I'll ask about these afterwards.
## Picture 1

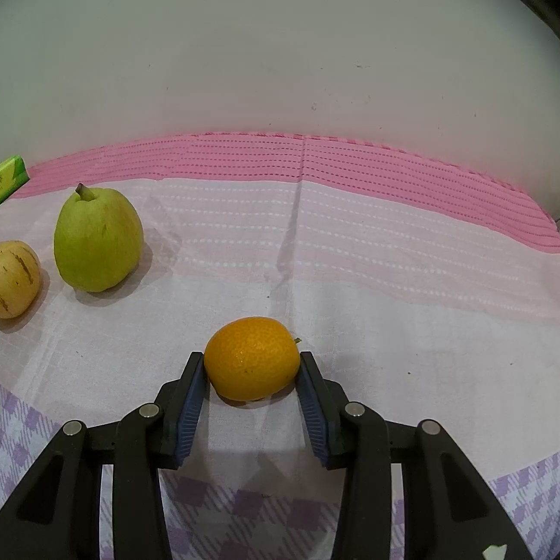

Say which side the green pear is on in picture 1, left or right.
Left.
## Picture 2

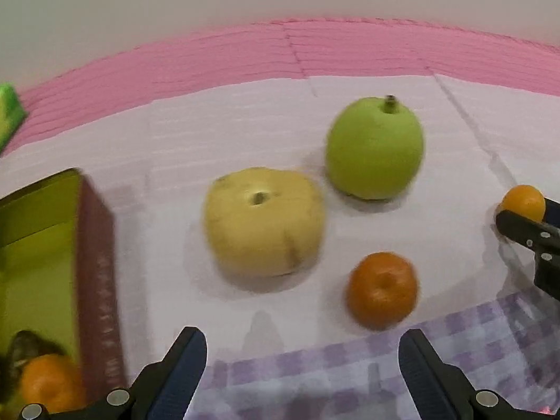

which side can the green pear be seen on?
Right.
